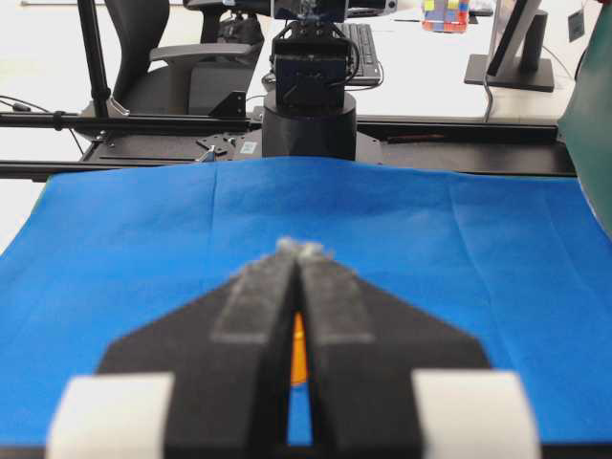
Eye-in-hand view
Operator: Which is nearer in depth, the spot at pixel column 425, row 215 or the spot at pixel column 515, row 21?
Robot: the spot at pixel column 425, row 215
Operator: Looking at this photo, would you say the spot at pixel column 142, row 68 is nearer to the camera than the spot at pixel column 431, row 48?
Robot: nope
Operator: What's the spatial distance between the spot at pixel column 142, row 68 and the spot at pixel column 431, row 48? (in cm)
Robot: around 78.3 centimeters
Operator: What distance is the spot at pixel column 599, row 395 from the camera at? (in cm)
Robot: around 50.6 centimeters
